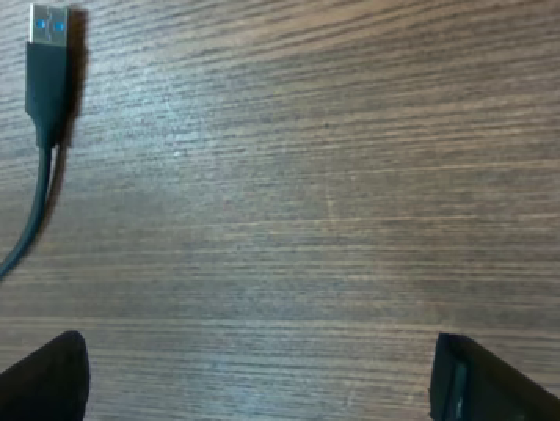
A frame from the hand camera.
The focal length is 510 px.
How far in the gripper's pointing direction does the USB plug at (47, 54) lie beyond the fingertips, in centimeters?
10.4
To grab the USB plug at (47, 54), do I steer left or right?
left
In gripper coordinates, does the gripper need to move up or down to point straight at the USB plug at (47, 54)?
up
